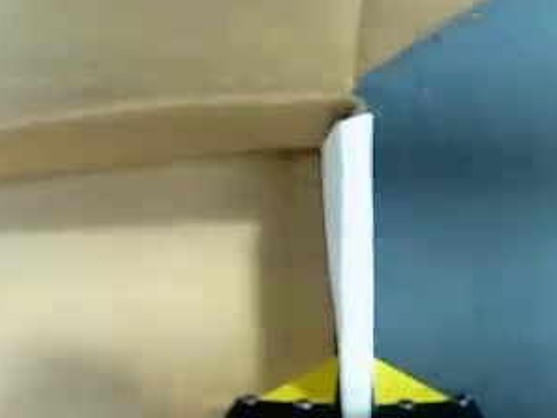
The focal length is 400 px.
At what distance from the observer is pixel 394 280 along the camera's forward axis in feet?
0.343

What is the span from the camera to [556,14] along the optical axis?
0.103 metres

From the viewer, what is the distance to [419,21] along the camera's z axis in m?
0.101

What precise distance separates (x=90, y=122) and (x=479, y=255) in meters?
0.117

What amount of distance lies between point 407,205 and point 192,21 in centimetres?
7.9

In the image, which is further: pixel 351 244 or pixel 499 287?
pixel 499 287

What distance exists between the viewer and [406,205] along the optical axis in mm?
104

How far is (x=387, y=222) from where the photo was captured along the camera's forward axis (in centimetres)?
10.4

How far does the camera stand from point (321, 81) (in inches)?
3.98

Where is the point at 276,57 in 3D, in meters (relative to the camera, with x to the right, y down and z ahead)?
(-0.002, -0.041, 0.100)

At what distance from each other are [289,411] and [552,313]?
0.098 m

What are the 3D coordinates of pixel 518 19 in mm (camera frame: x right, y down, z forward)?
(77, -65, 102)

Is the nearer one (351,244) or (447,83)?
(351,244)

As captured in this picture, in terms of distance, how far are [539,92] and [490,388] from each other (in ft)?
0.333

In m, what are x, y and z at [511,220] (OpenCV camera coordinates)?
(0.071, 0.004, 0.106)

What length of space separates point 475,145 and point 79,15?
12.5cm

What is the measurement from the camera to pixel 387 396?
7.5 centimetres

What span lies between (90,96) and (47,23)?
0.033 meters

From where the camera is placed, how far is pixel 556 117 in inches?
4.12

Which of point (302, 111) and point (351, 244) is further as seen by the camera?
point (302, 111)

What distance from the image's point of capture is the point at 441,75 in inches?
4.02
